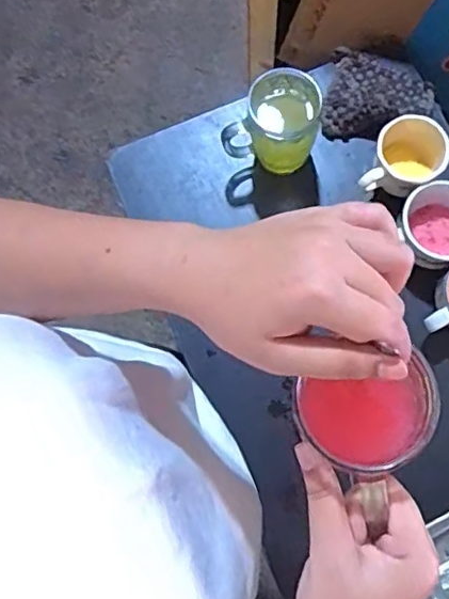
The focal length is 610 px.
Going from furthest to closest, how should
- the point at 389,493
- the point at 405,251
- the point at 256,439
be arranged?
the point at 256,439 → the point at 389,493 → the point at 405,251

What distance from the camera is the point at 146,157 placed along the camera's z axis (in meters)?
0.723

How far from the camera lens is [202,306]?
1.034 ft

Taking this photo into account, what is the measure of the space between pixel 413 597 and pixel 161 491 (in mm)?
141

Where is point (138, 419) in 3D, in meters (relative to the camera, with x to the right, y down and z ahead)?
(-0.050, 0.070, 0.387)

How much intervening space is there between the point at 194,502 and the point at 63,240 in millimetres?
175

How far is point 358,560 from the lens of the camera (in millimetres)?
332

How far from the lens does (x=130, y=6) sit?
147.3cm

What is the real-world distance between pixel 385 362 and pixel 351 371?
0.65 inches

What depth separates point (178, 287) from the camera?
317 millimetres

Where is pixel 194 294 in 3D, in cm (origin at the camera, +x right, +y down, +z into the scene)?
(-1.4, -0.4, 31.4)

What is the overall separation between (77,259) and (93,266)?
0.044 feet

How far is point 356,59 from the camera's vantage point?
0.700 metres

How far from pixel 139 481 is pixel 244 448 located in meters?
0.335

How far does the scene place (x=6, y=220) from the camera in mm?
389

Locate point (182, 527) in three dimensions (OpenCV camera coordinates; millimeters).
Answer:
(-21, 122, 354)

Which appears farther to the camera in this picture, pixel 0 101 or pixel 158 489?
pixel 0 101

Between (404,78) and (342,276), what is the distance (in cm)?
50.8

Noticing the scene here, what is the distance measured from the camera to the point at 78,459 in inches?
12.40

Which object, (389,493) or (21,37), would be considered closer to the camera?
(389,493)

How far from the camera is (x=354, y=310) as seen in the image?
282 mm

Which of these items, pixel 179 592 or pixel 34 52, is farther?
pixel 34 52

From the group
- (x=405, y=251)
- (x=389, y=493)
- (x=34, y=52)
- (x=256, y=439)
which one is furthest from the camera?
(x=34, y=52)
